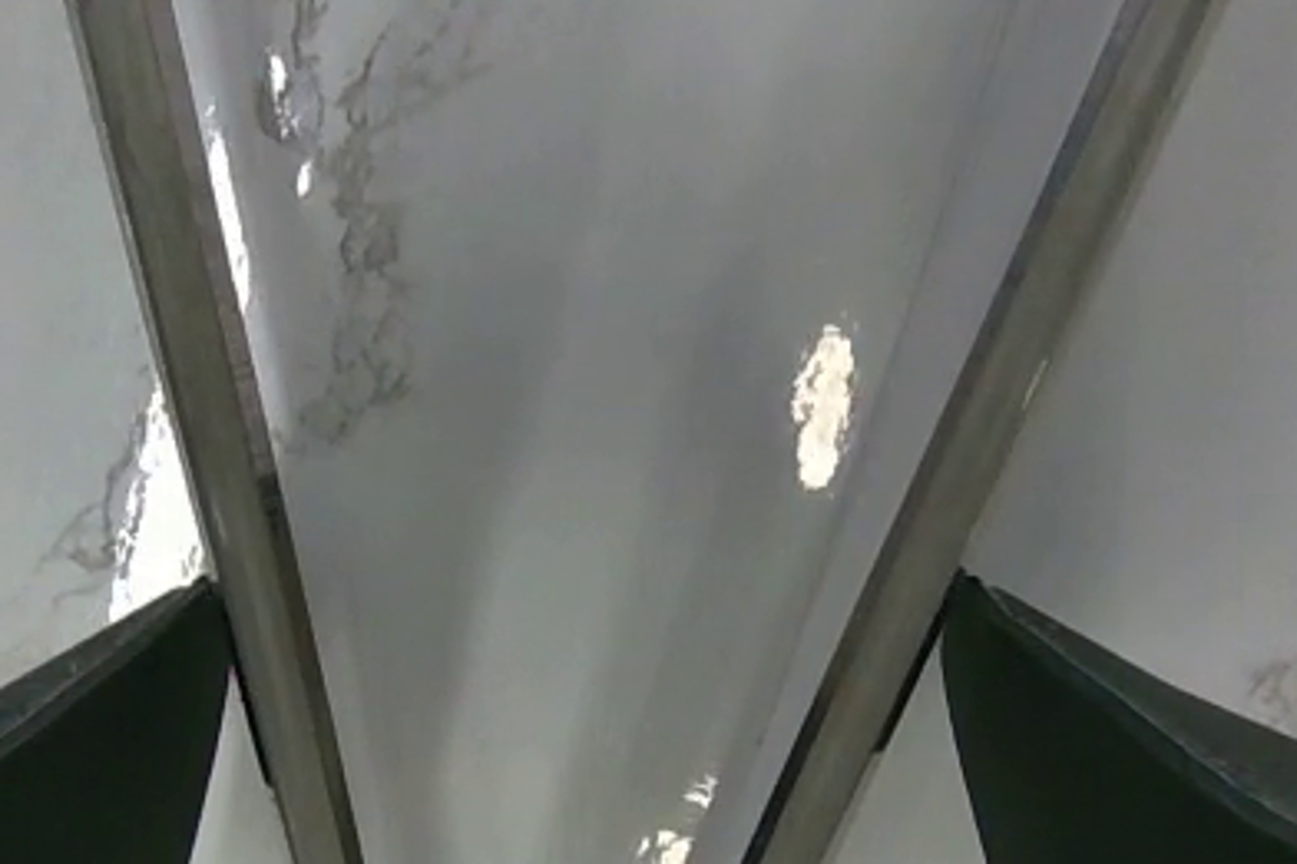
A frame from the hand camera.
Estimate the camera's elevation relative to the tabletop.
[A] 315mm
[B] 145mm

[B]

